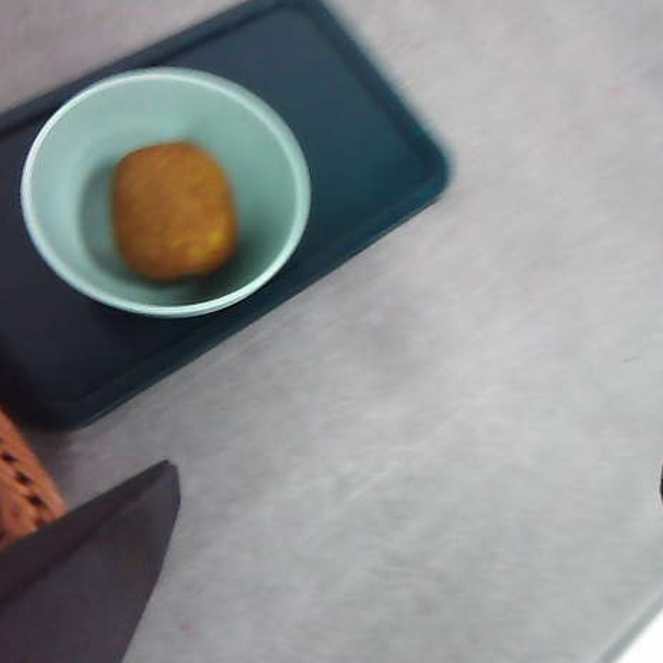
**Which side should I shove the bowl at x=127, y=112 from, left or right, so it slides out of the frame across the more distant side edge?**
left

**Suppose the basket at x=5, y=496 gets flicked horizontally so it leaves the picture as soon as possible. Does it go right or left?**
left

